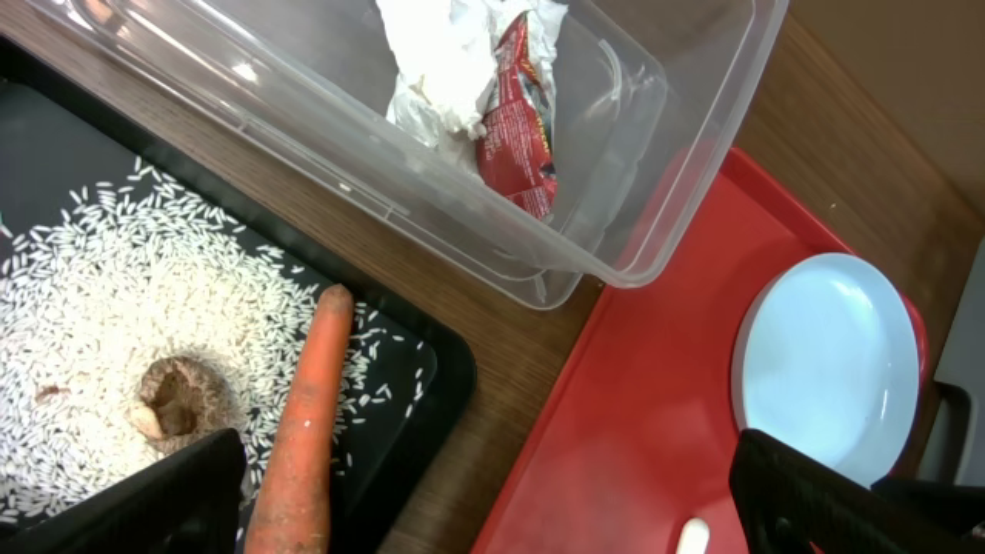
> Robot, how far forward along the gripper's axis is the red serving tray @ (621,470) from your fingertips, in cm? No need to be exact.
17
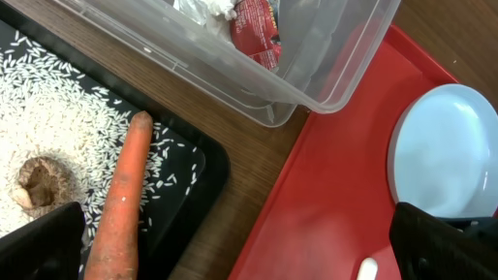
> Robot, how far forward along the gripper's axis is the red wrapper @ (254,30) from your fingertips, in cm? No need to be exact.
18
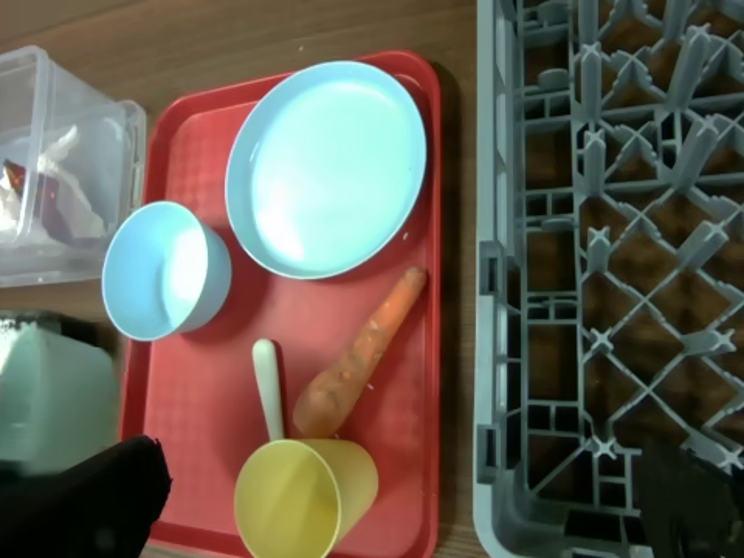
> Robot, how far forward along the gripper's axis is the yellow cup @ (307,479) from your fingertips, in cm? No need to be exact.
18
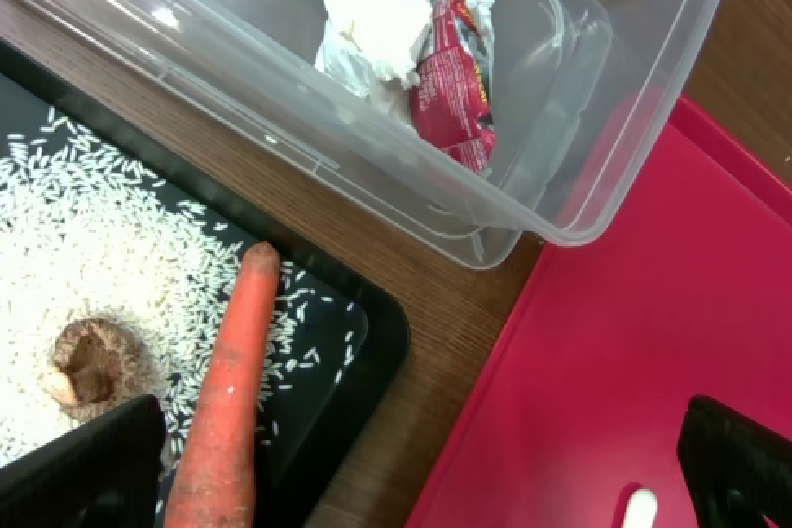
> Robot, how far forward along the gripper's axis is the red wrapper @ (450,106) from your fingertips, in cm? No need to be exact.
18
